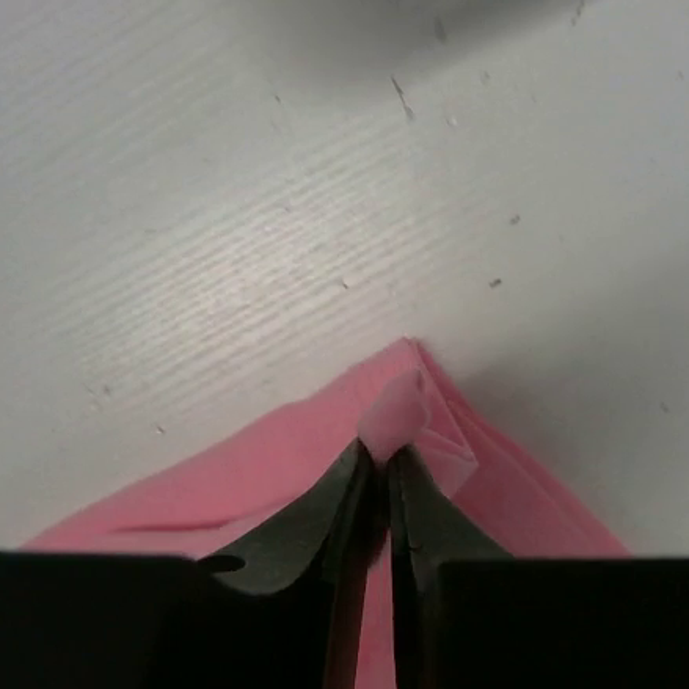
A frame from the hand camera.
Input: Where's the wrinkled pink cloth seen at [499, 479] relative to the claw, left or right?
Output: right
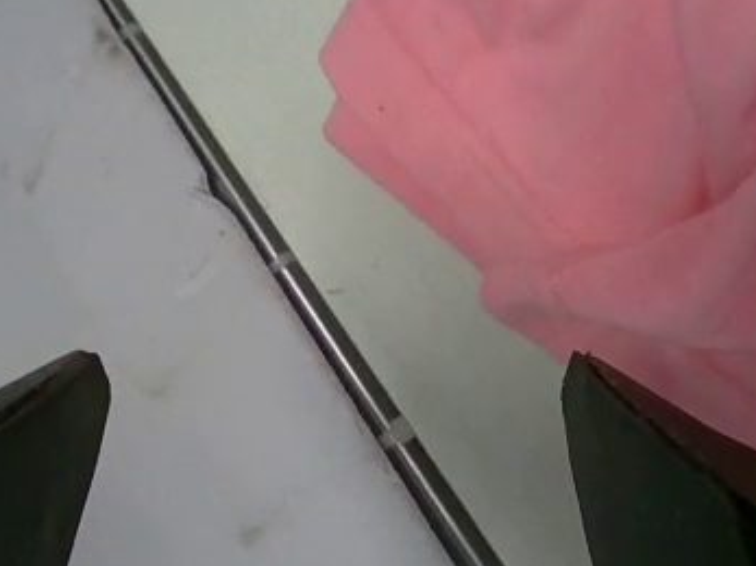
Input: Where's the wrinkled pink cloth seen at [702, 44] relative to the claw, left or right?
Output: right
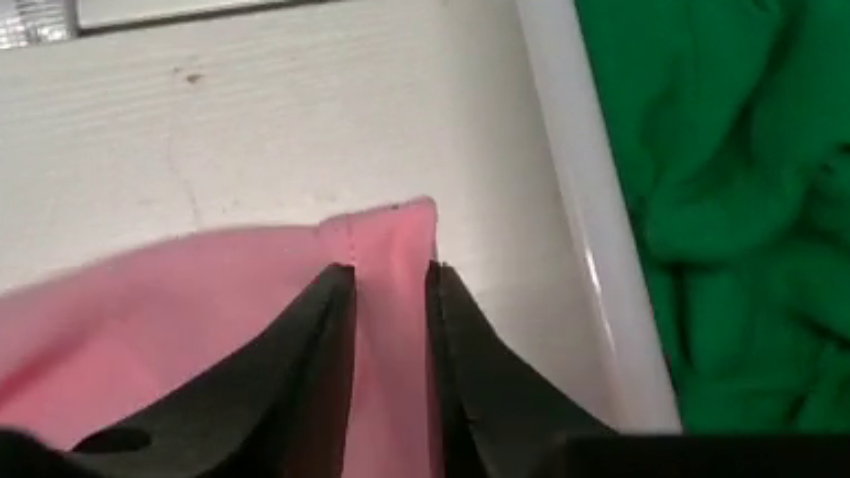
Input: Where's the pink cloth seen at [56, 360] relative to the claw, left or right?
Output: left
